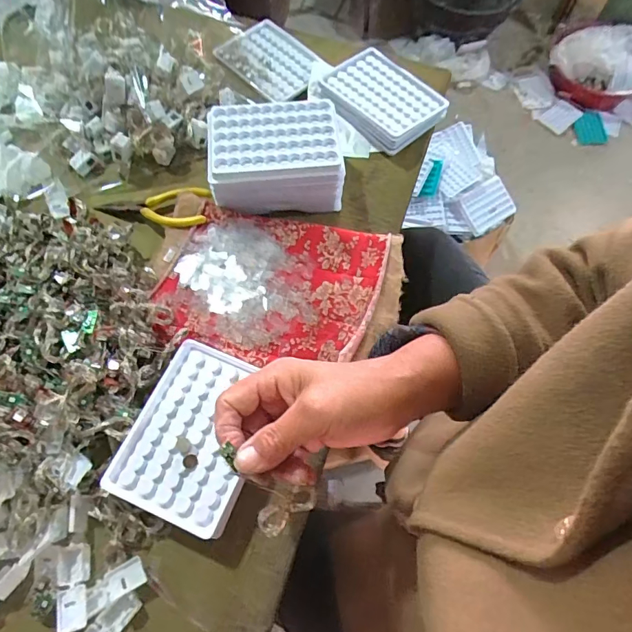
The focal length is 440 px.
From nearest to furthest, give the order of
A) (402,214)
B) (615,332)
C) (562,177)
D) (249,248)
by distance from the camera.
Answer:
(615,332) < (249,248) < (402,214) < (562,177)

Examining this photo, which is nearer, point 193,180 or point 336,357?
point 336,357

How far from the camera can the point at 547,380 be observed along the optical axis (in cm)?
22.2

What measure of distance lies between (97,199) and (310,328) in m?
0.271

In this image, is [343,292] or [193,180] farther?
[193,180]

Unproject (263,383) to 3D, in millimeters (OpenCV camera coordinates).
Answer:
(-34, 44, 285)

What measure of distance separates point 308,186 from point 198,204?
0.366 feet

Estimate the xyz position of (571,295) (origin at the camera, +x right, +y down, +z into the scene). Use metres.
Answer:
(0.180, -0.015, 0.309)

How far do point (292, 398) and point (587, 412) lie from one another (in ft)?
0.529

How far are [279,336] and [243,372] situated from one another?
49 millimetres

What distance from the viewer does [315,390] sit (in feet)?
0.876

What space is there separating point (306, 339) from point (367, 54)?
367mm

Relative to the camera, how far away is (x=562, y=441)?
210mm

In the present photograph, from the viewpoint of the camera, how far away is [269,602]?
1.082 ft

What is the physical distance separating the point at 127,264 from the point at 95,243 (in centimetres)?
3.4

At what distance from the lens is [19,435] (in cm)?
33.3

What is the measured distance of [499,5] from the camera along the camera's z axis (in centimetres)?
146.8

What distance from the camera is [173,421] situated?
351 millimetres

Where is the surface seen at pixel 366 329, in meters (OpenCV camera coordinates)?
(0.046, 0.012, 0.397)

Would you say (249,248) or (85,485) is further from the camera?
(249,248)

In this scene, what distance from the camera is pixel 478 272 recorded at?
55.0 centimetres

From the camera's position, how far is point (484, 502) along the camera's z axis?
23.0 centimetres

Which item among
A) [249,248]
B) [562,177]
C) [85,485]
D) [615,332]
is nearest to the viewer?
[615,332]
